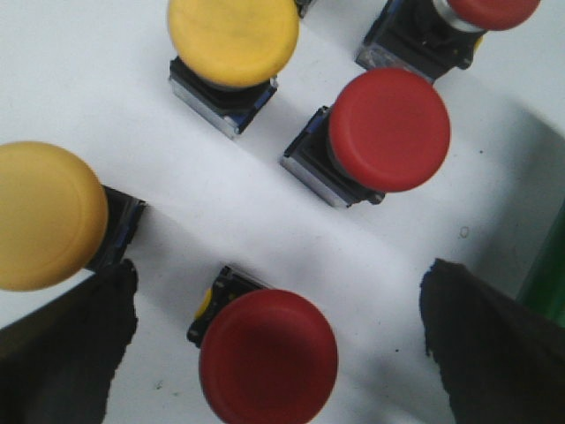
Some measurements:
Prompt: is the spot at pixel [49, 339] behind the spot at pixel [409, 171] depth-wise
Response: No

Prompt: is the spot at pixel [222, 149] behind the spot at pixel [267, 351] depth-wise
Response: Yes

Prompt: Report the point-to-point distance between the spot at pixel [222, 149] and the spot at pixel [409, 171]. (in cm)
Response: 9.3

